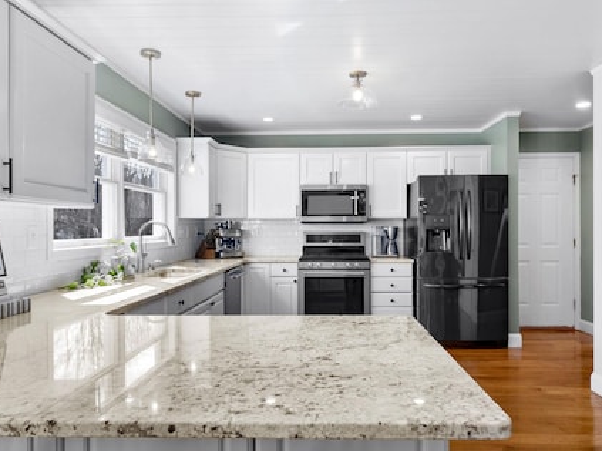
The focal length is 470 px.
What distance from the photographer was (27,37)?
1.78 meters

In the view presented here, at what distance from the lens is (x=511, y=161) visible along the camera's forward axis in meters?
4.65

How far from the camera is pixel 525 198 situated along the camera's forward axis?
541 centimetres

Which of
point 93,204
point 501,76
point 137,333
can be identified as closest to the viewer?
point 137,333

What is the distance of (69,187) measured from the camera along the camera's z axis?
6.73 ft

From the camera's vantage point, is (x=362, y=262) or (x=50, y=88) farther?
(x=362, y=262)

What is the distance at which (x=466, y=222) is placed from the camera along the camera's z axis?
15.2ft

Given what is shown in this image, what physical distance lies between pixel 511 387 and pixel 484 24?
2556 mm

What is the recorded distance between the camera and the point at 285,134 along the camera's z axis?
5611mm

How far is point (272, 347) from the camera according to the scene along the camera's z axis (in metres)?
1.29

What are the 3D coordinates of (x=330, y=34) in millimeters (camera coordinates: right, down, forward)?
(182, -1129, 2823)

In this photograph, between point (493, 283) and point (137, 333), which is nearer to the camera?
point (137, 333)

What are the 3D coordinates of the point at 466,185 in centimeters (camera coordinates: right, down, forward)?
(164, -39, 463)

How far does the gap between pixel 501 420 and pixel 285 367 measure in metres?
0.49

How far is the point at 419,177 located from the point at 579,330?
2.66 m

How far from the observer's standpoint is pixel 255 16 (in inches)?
102

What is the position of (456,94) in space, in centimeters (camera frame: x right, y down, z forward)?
(135, -114, 408)

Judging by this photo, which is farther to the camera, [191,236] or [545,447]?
[191,236]

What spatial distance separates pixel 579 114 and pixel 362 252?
269 cm

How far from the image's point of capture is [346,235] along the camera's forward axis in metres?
5.54

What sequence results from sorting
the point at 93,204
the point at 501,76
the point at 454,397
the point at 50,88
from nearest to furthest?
the point at 454,397 → the point at 50,88 → the point at 93,204 → the point at 501,76

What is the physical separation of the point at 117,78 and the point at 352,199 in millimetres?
2647

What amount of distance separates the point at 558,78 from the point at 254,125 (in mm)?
3049
